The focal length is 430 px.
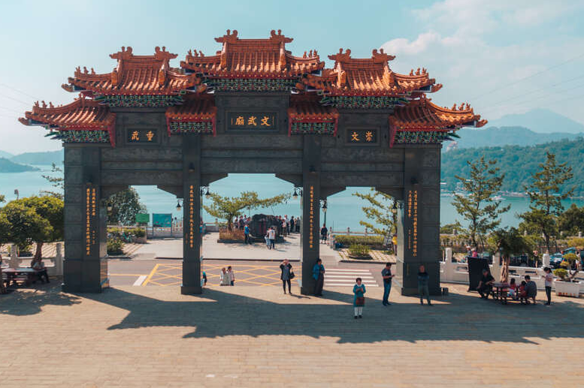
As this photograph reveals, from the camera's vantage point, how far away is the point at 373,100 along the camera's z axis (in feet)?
50.8

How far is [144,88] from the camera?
14.6m

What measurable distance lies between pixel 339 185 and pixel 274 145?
281cm

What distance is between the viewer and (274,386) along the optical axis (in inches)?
350

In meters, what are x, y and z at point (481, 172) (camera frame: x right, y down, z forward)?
(11.12, -1.41, 27.12)

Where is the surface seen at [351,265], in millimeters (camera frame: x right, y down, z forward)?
(2855, 3515, 22379)

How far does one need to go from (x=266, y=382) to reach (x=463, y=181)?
2112cm

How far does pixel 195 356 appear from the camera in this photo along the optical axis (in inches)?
398

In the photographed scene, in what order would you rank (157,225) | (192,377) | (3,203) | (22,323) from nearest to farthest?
1. (192,377)
2. (22,323)
3. (3,203)
4. (157,225)

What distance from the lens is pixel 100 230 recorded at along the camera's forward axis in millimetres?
15200

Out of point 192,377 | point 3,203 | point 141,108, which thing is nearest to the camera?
point 192,377

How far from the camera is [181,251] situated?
2475 centimetres

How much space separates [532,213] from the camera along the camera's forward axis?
2642 cm

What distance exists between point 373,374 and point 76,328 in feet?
26.2

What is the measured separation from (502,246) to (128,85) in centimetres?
1513

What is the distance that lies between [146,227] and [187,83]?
19.5 metres

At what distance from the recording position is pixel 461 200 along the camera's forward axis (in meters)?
25.4

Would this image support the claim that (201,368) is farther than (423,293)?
No

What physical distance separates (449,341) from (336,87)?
8.61m

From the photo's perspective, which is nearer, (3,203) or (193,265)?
(193,265)

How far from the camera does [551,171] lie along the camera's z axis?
98.1 ft

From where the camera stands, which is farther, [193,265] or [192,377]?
[193,265]

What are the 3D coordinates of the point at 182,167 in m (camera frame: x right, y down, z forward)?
(-4.05, -0.99, 15.29)
